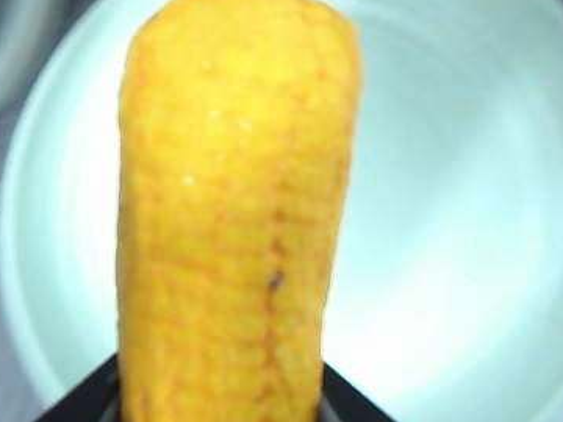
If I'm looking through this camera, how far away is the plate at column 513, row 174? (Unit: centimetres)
24.3 cm
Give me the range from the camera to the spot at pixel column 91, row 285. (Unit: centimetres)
23.1 cm
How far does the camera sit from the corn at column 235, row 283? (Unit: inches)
3.6 in
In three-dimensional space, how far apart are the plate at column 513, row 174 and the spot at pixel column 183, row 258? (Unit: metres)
0.176 m
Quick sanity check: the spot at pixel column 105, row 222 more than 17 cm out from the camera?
yes
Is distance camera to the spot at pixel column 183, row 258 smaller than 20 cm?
yes
